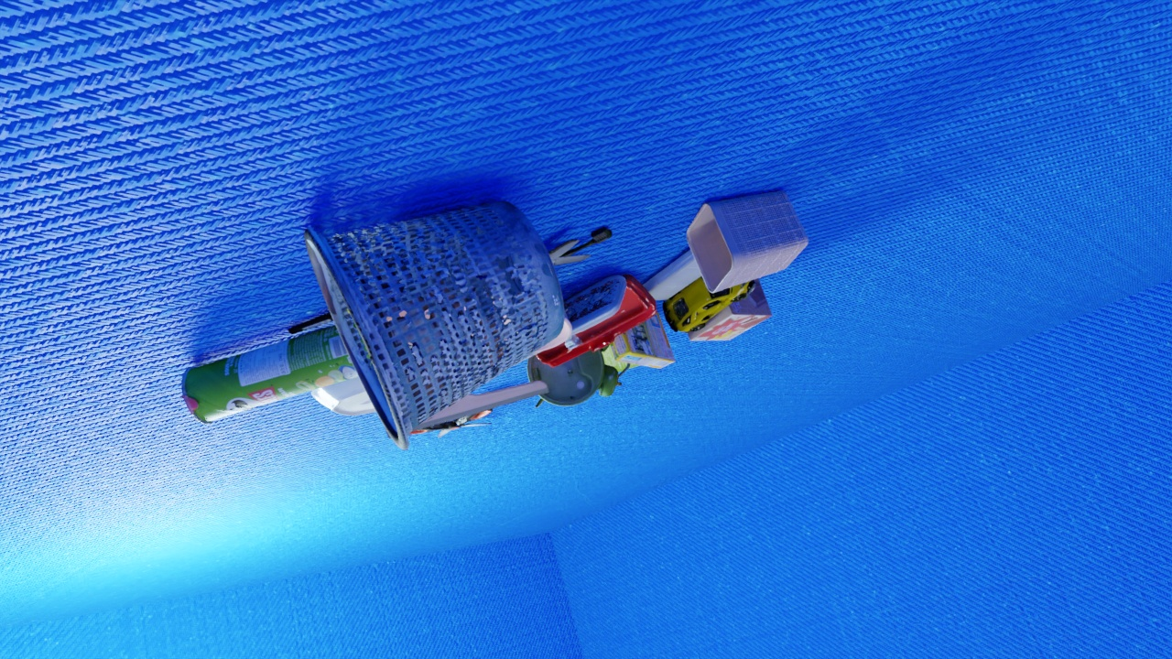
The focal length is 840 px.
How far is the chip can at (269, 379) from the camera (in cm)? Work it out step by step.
Opposite edges: (183, 400), (346, 350)
Actual span across the view: about 20.2 cm
Span in pixels = sqrt((346 - 183)^2 + (400 - 350)^2) = 170 px
Depth = focal length * actual span / span in pixels = 840 * 20.2 / 170 = 99.8 cm
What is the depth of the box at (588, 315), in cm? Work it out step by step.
Opposite edges: (535, 356), (643, 286)
Actual span across the view: about 17.6 cm
Span in pixels = sqrt((643 - 535)^2 + (356 - 286)^2) = 129 px
Depth = focal length * actual span / span in pixels = 840 * 17.6 / 129 = 114.6 cm
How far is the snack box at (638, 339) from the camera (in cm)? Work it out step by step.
Opposite edges: (613, 360), (664, 329)
Actual span across the view: about 8.9 cm
Span in pixels = sqrt((664 - 613)^2 + (360 - 329)^2) = 60 px
Depth = focal length * actual span / span in pixels = 840 * 8.9 / 60 = 124.6 cm
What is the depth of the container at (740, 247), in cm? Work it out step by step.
Opposite edges: (692, 254), (798, 218)
Actual span across the view: about 13.6 cm
Span in pixels = sqrt((798 - 692)^2 + (254 - 218)^2) = 112 px
Depth = focal length * actual span / span in pixels = 840 * 13.6 / 112 = 102.0 cm
